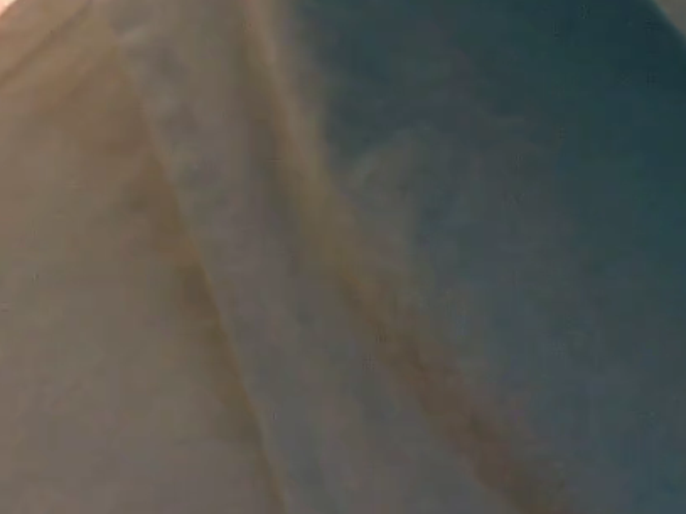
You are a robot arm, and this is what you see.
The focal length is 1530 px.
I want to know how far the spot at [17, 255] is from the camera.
roughly 0.501 m
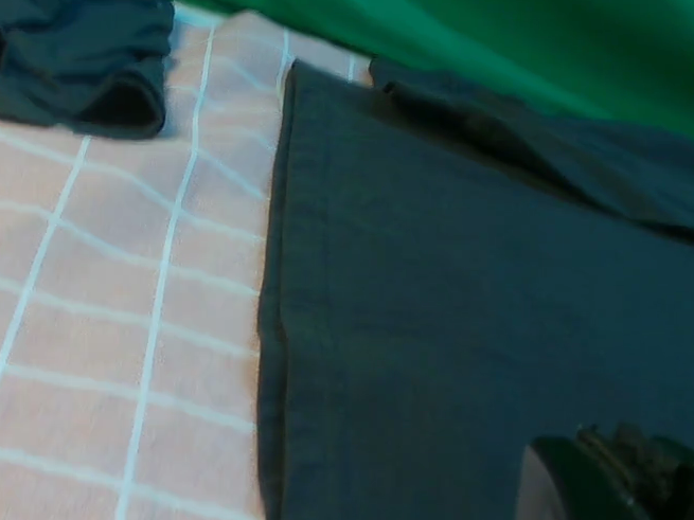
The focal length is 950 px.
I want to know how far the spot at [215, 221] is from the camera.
roughly 0.449 m
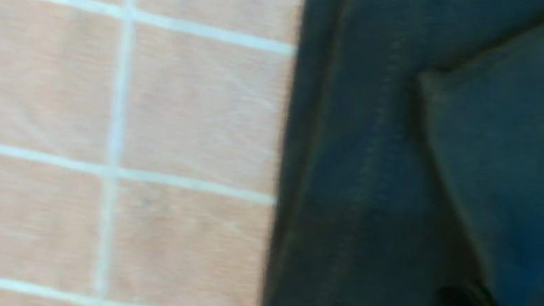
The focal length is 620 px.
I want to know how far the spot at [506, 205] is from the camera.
roughly 0.150 m
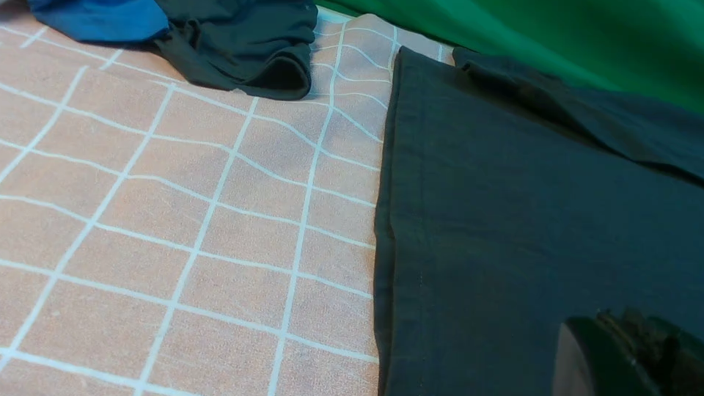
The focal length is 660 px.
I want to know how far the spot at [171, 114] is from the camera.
roughly 0.423 m
